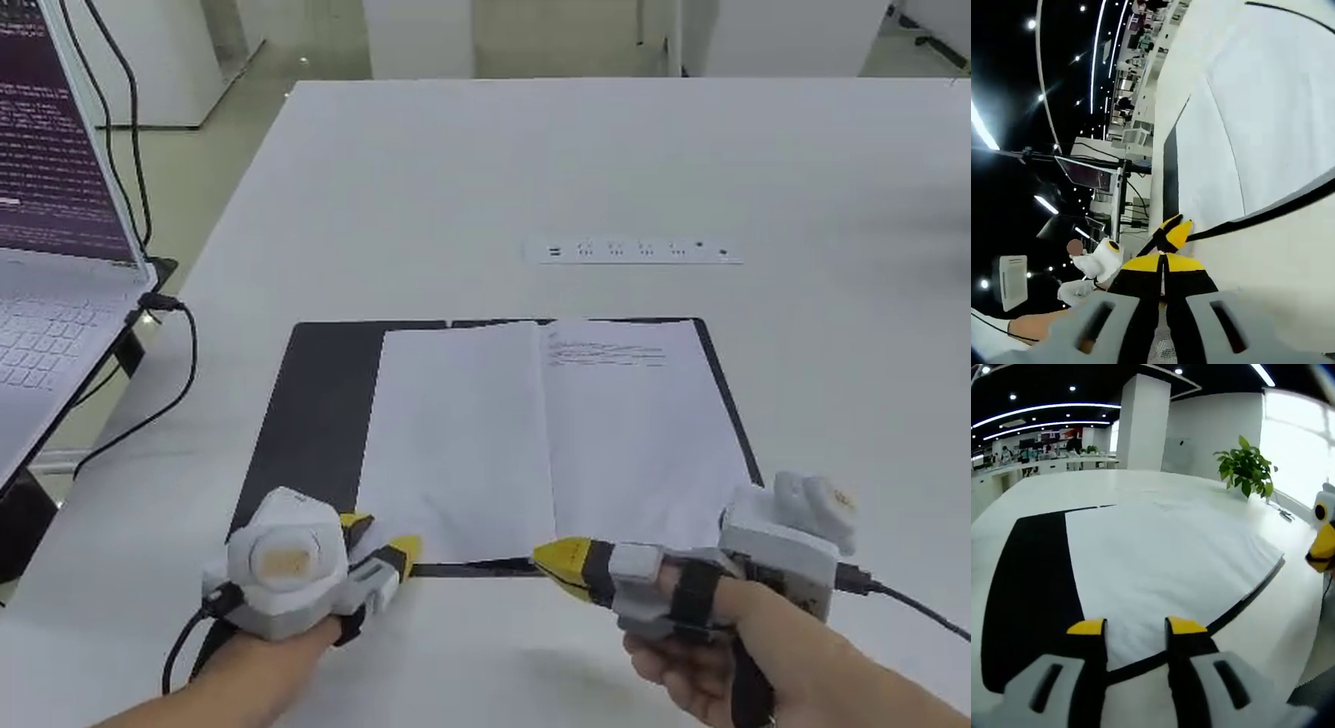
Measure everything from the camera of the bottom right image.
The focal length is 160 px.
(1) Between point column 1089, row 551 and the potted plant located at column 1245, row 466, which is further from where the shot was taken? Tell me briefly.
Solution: I think the potted plant located at column 1245, row 466.
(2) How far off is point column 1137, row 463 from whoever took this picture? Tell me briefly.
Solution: 2623 millimetres or so.
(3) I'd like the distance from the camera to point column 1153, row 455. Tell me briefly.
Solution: Estimated at 2695 millimetres.
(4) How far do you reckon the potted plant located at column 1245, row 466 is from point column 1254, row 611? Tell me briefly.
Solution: ~859 millimetres
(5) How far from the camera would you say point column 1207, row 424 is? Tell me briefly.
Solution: Maybe 2348 millimetres.
